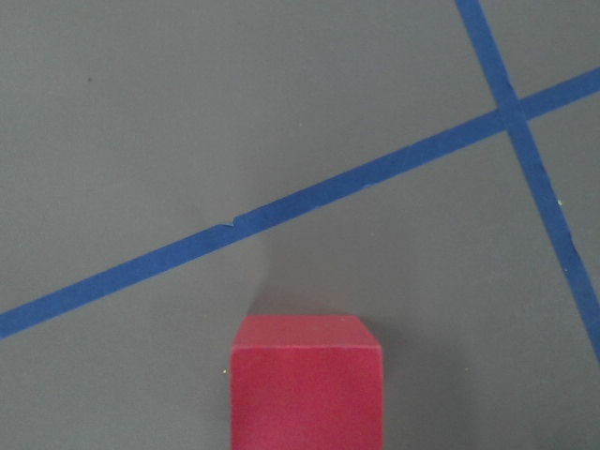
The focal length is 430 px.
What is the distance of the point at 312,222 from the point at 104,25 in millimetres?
121

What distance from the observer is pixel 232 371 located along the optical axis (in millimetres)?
139

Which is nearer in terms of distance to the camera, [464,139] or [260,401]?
[260,401]

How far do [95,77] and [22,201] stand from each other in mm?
61

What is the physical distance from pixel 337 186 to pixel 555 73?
0.11 metres

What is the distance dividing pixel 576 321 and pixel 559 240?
0.04 metres

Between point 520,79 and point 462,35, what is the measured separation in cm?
3.2

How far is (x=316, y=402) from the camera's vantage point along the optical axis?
13.9 cm

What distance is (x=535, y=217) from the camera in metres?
0.19

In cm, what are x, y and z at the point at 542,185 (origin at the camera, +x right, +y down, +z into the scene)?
(10.7, -1.9, 19.3)

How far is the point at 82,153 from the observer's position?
184mm

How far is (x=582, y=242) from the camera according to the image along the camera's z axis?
0.19 meters

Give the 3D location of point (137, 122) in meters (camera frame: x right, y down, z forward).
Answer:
(-0.069, -0.044, 0.185)

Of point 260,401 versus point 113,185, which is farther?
point 113,185

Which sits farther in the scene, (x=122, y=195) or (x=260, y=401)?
(x=122, y=195)

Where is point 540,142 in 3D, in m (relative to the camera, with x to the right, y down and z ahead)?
(0.106, -0.037, 0.192)

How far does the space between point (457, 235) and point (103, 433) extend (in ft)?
0.58

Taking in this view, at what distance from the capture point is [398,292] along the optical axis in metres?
0.19

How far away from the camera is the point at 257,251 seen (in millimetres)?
188

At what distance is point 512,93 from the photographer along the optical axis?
19.1 cm

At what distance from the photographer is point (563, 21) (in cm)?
19.1
